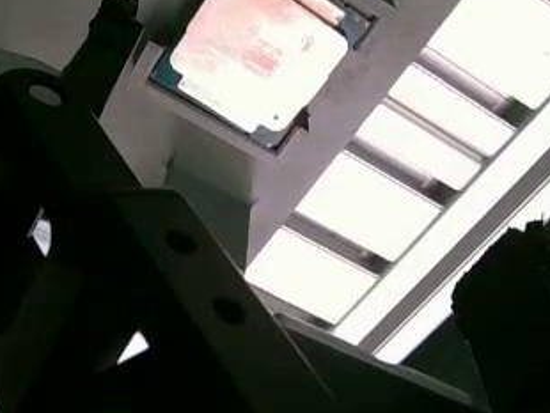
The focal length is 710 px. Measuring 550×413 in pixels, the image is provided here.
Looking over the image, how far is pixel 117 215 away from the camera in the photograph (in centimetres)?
8.6

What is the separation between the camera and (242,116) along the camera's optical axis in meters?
0.22

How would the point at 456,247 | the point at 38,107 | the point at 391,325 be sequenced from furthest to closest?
the point at 391,325 → the point at 456,247 → the point at 38,107

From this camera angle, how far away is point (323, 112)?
234mm

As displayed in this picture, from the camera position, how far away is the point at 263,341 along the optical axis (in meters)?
0.08

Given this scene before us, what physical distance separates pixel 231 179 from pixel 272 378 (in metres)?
0.18

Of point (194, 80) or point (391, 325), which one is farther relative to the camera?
point (391, 325)

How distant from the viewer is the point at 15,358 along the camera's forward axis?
10.3 cm

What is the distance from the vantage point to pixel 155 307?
0.08 meters

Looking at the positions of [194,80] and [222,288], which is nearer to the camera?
[222,288]

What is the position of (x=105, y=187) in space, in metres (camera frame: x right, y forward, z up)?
(-0.022, 0.093, 0.003)

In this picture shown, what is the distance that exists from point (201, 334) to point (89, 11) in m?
0.17

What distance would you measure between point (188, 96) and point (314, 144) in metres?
0.05

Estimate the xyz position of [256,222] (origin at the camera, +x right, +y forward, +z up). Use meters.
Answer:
(-0.007, 0.260, -0.006)

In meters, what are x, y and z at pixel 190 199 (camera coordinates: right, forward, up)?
(-0.028, 0.237, 0.002)

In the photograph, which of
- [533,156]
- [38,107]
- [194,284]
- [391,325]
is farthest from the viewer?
[391,325]

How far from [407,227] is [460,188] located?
0.03 metres

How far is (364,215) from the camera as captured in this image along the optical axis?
267mm

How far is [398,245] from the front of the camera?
0.27 metres

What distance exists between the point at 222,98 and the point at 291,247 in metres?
0.08

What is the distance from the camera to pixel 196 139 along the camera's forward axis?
0.24 metres

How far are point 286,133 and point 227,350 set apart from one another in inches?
6.29

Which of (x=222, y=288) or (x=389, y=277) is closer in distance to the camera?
(x=222, y=288)
